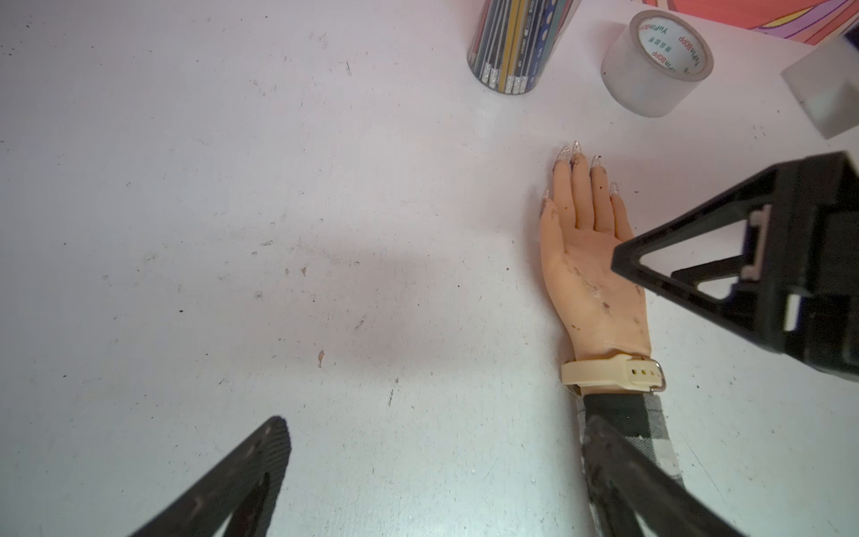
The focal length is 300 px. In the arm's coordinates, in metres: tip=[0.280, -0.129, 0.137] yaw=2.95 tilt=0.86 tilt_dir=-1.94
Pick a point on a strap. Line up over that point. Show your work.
Strap: at (633, 373)
Spot straight below the gripper: (395, 409)
Offset right in the image ≈ 0.147 m
Offset up in the image ≈ 0.020 m
Image right, in the arm's axes = (cos(yaw), sin(yaw)) = (cos(2.95), sin(2.95)) = (-0.982, 0.190)
Image up, in the arm's axes = (-sin(yaw), cos(yaw)) = (-0.190, -0.982)
Move = offset right * image right + offset up * image up = 0.147 * (-0.982, 0.190) + 0.020 * (-0.190, -0.982) = (-0.148, 0.008) m
Goal = tip + move = (0.280, -0.129) + (-0.148, 0.008) = (0.132, -0.121) m
Distance to move = sqrt((-0.148)^2 + 0.008^2) = 0.148 m
Lined up already (within 0.02 m)? 0.148 >= 0.02, so no
